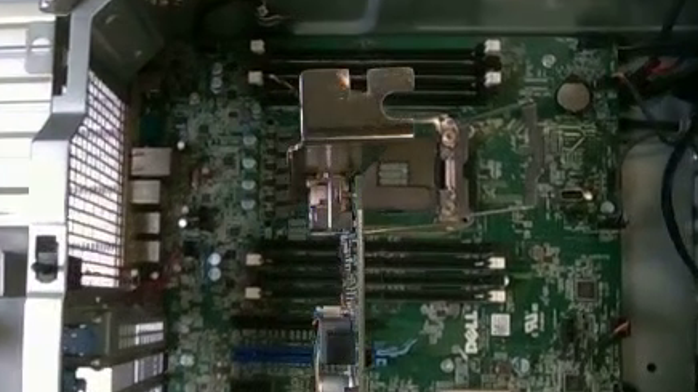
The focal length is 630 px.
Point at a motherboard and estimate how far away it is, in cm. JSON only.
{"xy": [497, 327], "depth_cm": 39.5}
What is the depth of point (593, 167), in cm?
39.6
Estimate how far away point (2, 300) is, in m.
0.434
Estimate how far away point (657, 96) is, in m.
0.397
